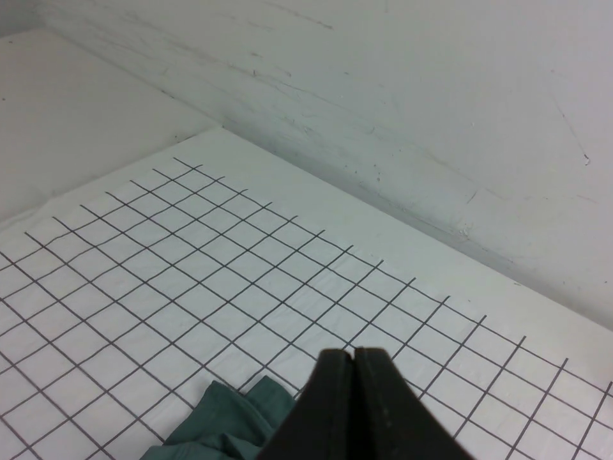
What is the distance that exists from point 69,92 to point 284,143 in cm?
44.7

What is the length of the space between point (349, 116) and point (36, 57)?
2.493ft

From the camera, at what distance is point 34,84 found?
44.03 inches

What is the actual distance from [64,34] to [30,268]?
742mm

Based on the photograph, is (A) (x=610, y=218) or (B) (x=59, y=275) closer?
(A) (x=610, y=218)

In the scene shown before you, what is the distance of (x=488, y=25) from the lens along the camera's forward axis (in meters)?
0.605

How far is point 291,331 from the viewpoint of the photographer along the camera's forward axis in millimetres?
641

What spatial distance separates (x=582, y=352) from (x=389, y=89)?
0.387 metres

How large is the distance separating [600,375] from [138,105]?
2.813 ft

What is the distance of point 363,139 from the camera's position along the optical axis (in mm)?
807

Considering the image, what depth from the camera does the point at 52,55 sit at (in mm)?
1227

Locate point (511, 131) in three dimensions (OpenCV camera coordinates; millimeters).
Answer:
(229, -110, 643)

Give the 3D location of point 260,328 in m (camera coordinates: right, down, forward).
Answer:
(-0.051, 0.109, 0.645)

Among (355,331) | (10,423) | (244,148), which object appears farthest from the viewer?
(244,148)

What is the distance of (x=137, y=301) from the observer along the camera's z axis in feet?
2.226

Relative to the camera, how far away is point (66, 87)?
3.648 feet

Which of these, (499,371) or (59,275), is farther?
(59,275)

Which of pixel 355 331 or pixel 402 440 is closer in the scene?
pixel 402 440

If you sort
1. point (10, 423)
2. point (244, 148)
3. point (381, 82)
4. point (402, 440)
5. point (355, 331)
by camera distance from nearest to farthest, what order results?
point (402, 440) → point (10, 423) → point (355, 331) → point (381, 82) → point (244, 148)

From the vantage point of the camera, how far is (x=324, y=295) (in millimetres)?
687

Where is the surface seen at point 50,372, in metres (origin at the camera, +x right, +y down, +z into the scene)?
(-0.257, 0.143, 0.597)

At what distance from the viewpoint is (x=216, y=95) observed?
995 millimetres

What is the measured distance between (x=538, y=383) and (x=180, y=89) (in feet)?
2.563
